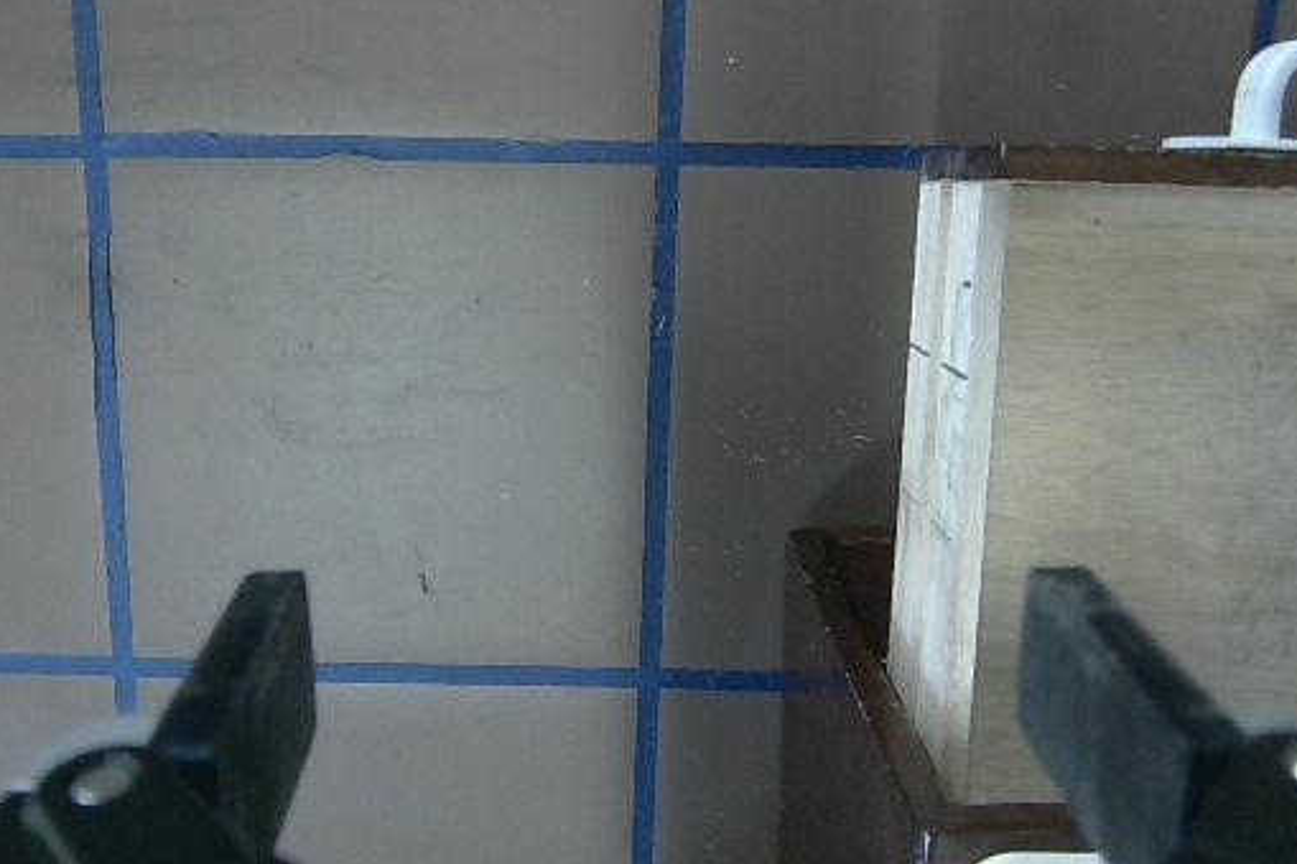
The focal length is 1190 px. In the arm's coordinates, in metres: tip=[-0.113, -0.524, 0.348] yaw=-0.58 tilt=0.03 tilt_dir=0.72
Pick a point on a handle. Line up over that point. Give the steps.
Handle: at (1260, 98)
Where the gripper would land: (621, 238)
Error right in the picture ≈ 0.227 m
Error up in the picture ≈ 0.054 m
Picture right, in the arm's axes = (cos(yaw), sin(yaw)) = (cos(-0.58), sin(-0.58)) = (0.836, -0.548)
Picture up, in the arm's axes = (-sin(yaw), cos(yaw)) = (0.548, 0.836)
Move = error right · picture right + error up · picture up = 0.227 · (0.836, -0.548) + 0.054 · (0.548, 0.836) = (0.219, -0.079) m
Goal = tip + move = (-0.113, -0.524) + (0.219, -0.079) = (0.106, -0.603) m
Distance to move = √(0.219² + (-0.079)²) = 0.233 m
Lined up already (within 0.02 m)? 0.233 ≥ 0.02, so no
